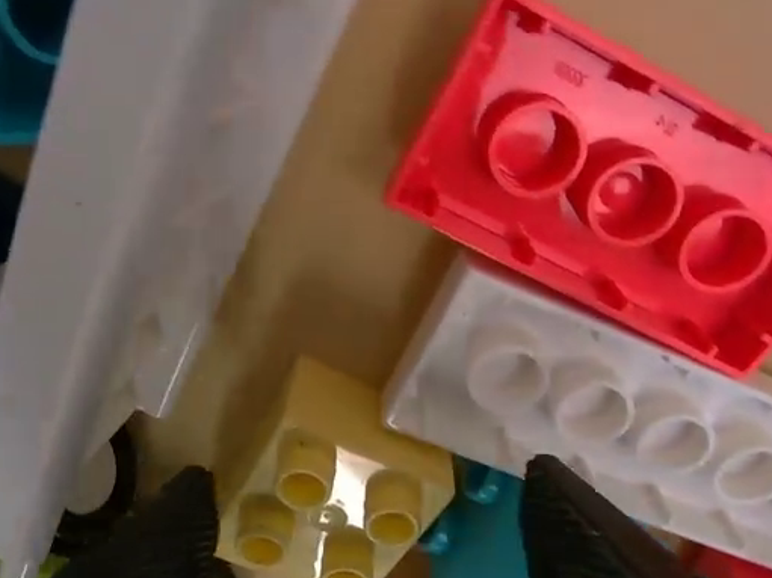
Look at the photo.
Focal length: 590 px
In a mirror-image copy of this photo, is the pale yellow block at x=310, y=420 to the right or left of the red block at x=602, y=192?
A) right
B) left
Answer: A)
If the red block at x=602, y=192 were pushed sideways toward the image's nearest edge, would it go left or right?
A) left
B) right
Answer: B)
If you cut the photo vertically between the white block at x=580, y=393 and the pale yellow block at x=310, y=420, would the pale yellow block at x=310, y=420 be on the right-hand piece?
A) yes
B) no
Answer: B)
